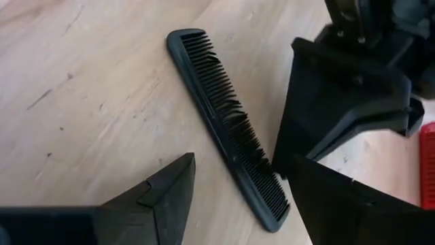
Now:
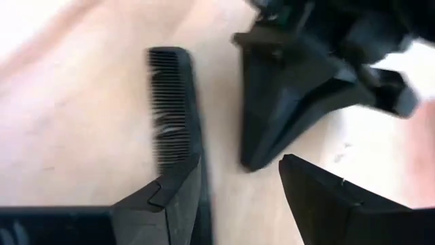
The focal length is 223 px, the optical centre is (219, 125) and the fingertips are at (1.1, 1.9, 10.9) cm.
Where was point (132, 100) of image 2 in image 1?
[153, 84]
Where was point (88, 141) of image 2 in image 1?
[98, 127]
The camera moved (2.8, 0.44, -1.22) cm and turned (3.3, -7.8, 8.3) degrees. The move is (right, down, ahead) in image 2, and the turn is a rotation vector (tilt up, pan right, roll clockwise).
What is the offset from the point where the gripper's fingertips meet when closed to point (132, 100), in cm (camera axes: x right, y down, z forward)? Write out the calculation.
Match in image 1: (153, 84)
Lens distortion: small
Corrected for the turn = (153, 84) rotated by (-3.3, 7.8, -8.3) degrees = (181, 106)
Shift in x = 181 − 132 = 49 px
Pixels from centre = 181 − 219 = -38 px
Depth = (focal length × move right − pixels from centre × move ahead) ÷ shift = (223 × 2.8 − (-38) × (-1.22)) ÷ 49 = (624.4 − 46.36) ÷ 49 = 578.04 ÷ 49 = 11.8 cm
Right of the camera = (x − centre x) × depth ÷ focal length = (132 − 219) × 11.8 ÷ 223 = -4.6 cm
Down from the camera = (y − centre y) × depth ÷ focal length = (100 − 125) × 11.8 ÷ 223 = -1.3 cm
From the fingertips = (right, down, depth) − fingertips = (-4.6, -1.3, 11.8) − (1.1, 1.9, 10.9) = (-5.7, -3.2, 0.9) cm
Between the fingers? no
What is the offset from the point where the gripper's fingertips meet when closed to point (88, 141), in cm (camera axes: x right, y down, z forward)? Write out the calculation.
Match in image 1: (98, 127)
Lens distortion: small
Corrected for the turn = (98, 127) rotated by (-3.3, 7.8, -8.3) degrees = (137, 154)
Shift in x = 137 − 88 = 49 px
Pixels from centre = 137 − 219 = -82 px
Depth = (focal length × move right − pixels from centre × move ahead) ÷ shift = (223 × 2.8 − (-82) × (-1.22)) ÷ 49 = (624.4 − 100.04) ÷ 49 = 524.36 ÷ 49 = 10.7 cm
Right of the camera = (x − centre x) × depth ÷ focal length = (88 − 219) × 10.7 ÷ 223 = -6.3 cm
Down from the camera = (y − centre y) × depth ÷ focal length = (141 − 125) × 10.7 ÷ 223 = 0.8 cm
From the fingertips = (right, down, depth) − fingertips = (-6.3, 0.8, 10.7) − (1.1, 1.9, 10.9) = (-7.4, -1.1, -0.2) cm
Between the fingers? no
